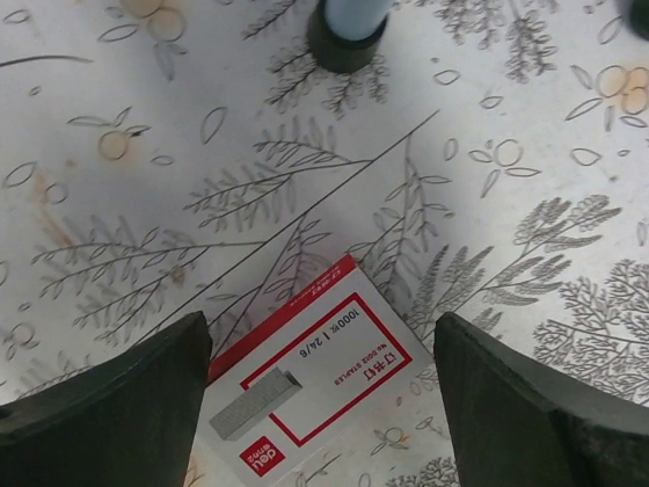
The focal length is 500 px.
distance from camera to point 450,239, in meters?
about 0.155 meters
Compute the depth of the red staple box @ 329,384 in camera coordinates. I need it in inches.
about 6.0 inches
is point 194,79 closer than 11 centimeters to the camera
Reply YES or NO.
NO
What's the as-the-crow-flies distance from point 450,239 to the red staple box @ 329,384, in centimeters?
about 5.8 centimeters
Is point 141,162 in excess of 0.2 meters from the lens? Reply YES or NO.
NO
